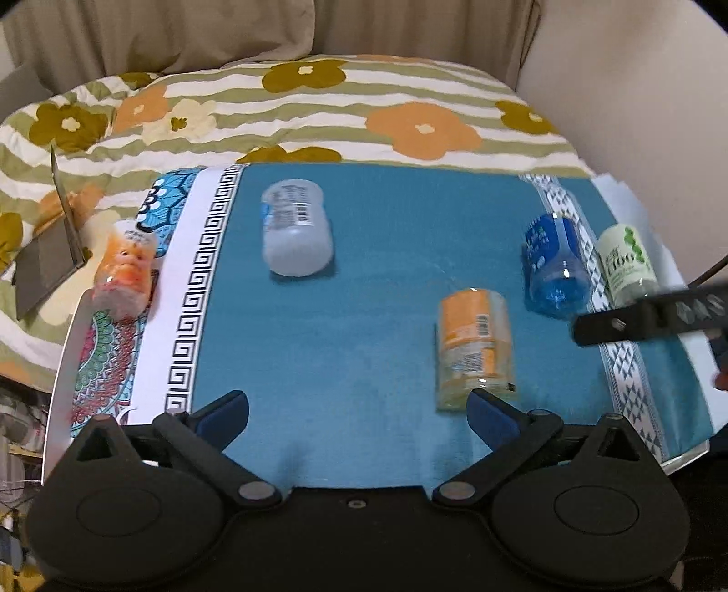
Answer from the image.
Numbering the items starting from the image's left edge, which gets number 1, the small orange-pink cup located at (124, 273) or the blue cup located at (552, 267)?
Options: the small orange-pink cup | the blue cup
the small orange-pink cup
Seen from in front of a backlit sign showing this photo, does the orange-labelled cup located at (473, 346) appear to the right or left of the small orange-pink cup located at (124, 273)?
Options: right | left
right
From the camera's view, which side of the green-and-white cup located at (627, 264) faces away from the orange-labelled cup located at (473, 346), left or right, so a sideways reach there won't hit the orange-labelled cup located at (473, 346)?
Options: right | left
right
